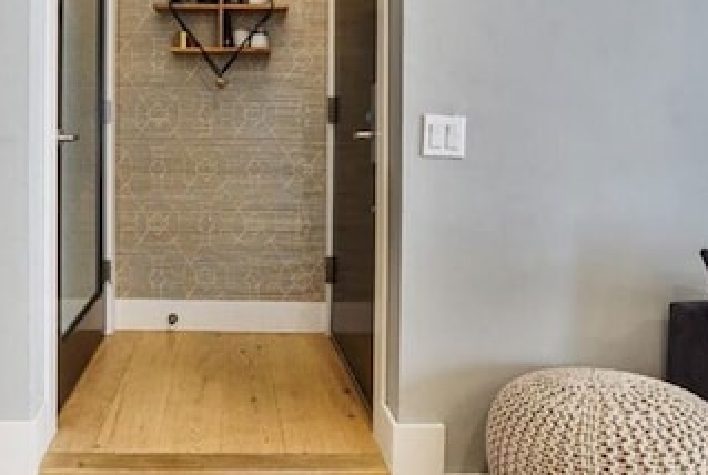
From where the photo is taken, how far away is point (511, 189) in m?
1.96

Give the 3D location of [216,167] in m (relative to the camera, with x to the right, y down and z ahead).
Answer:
(-0.66, -0.34, 3.20)

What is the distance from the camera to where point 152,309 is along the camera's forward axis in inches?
127

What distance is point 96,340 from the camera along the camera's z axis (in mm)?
2883

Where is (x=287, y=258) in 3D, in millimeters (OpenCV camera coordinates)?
(-331, 96, 3294)

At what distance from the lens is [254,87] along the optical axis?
318 centimetres

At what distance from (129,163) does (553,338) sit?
206 centimetres

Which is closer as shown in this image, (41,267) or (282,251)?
(41,267)

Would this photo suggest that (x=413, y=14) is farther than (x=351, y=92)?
No

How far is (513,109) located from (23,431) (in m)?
1.60

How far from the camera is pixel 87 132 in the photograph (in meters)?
2.69

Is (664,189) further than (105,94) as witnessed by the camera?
No

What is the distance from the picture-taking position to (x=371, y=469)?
6.55 feet

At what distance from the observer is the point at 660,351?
2061 millimetres

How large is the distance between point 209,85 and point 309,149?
56cm

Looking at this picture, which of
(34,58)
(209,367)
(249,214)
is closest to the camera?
(34,58)

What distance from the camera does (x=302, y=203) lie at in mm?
3275

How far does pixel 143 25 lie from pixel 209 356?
156cm

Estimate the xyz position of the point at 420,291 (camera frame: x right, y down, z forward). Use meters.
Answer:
(0.17, 0.14, 1.94)

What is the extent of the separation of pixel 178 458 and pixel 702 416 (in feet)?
4.28

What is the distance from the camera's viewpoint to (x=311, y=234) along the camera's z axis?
3.30 m

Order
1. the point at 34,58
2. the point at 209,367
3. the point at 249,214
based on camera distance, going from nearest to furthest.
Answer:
the point at 34,58 → the point at 209,367 → the point at 249,214

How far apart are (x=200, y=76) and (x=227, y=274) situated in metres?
0.95
